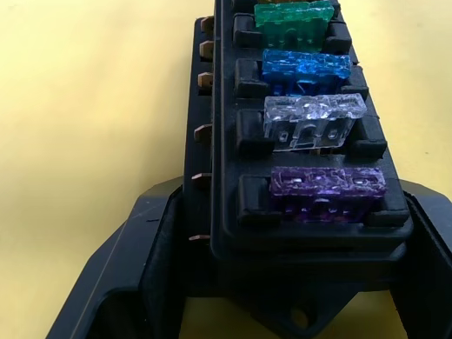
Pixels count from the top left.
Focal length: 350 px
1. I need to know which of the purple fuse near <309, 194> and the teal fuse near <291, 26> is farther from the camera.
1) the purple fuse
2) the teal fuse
2) the teal fuse
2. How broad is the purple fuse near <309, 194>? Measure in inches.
0.4 inches
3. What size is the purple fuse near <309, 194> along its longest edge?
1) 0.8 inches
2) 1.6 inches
1) 0.8 inches
